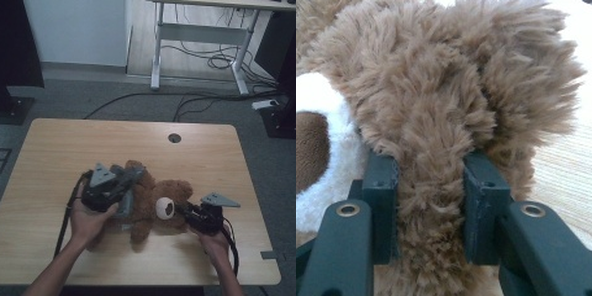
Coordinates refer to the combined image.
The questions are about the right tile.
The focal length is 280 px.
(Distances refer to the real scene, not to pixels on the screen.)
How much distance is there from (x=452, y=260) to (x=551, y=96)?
6.0 cm

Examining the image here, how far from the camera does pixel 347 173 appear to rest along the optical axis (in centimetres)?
9.2

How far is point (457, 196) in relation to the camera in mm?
86

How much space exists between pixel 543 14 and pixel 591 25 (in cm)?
23.5

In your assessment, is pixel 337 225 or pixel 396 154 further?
pixel 396 154

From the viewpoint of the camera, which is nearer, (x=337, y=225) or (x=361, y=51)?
(x=337, y=225)

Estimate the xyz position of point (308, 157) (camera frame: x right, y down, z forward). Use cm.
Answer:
(-5.6, 0.4, 10.9)

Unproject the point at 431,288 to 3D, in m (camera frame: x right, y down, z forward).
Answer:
(-0.004, 0.042, 0.084)

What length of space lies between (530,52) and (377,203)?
2.59 inches

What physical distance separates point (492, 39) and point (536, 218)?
56 millimetres

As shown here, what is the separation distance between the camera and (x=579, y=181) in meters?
0.173

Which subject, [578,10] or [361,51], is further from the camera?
[578,10]

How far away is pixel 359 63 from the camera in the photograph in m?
0.092

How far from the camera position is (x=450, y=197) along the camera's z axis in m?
0.086

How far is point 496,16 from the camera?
9.3 centimetres

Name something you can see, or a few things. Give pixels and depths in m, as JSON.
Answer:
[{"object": "muzzle", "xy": [344, 152], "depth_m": 0.089}]

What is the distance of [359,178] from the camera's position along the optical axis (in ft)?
0.303

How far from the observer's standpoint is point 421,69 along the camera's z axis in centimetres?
8.9
